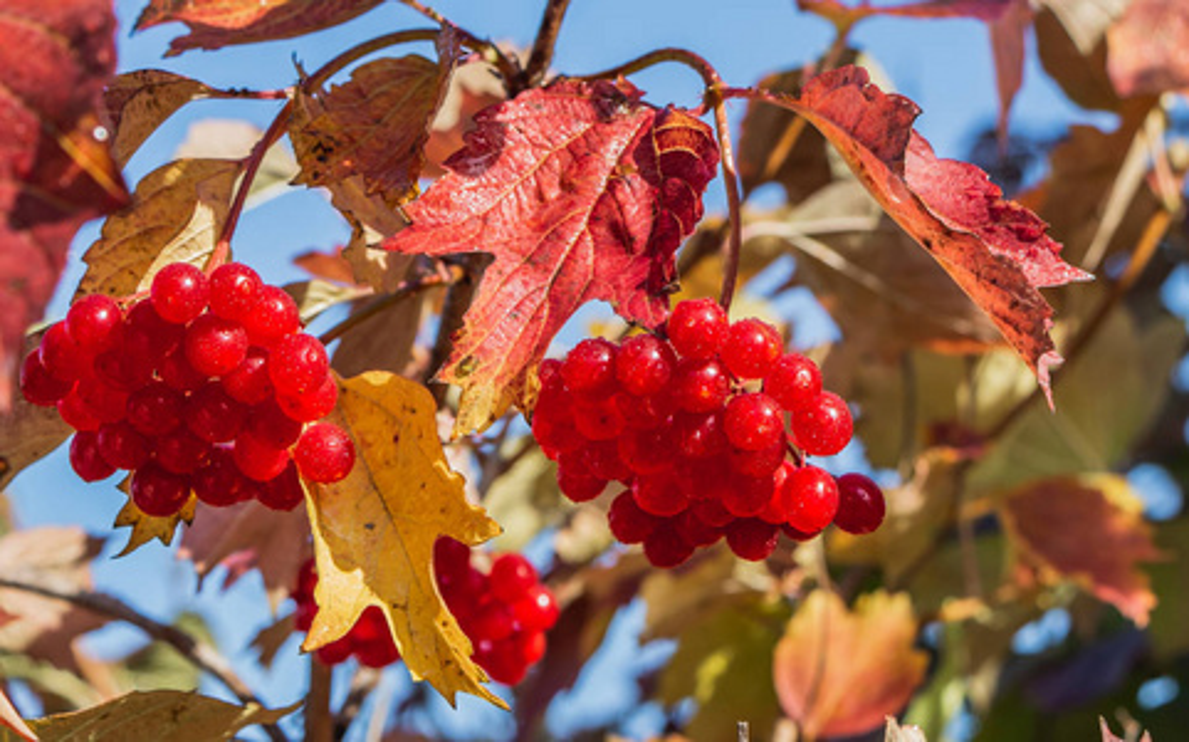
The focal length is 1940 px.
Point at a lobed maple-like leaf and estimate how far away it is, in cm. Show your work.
Pixel: (559, 223)
Edge pixels: (441, 377), (651, 107)
Apparent span = √((651 − 441)² + (377 − 107)²) = 342 px
Real span ≈ 5.6 cm
Distance = focal length × real span / apparent span = 1940 × 5.6 / 342 = 31.8 cm
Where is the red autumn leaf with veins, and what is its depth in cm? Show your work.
Pixel: (943, 208)
Edge pixels: (814, 77), (1059, 362)
Apparent span = √((1059 − 814)² + (362 − 77)²) = 376 px
Real span ≈ 6.1 cm
Distance = focal length × real span / apparent span = 1940 × 6.1 / 376 = 31.5 cm
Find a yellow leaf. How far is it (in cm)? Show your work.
Pixel: (394, 533)
Edge pixels: (372, 372), (414, 676)
Apparent span = √((414 − 372)² + (676 − 372)²) = 307 px
Real span ≈ 5.1 cm
Distance = focal length × real span / apparent span = 1940 × 5.1 / 307 = 32.2 cm
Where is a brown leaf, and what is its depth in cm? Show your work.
Pixel: (379, 124)
Edge pixels: (317, 184), (456, 38)
Apparent span = √((456 − 317)² + (184 − 38)²) = 202 px
Real span ≈ 3.5 cm
Distance = focal length × real span / apparent span = 1940 × 3.5 / 202 = 33.6 cm
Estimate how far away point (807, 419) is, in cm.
32.1
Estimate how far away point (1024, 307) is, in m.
0.31
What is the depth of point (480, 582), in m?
0.40
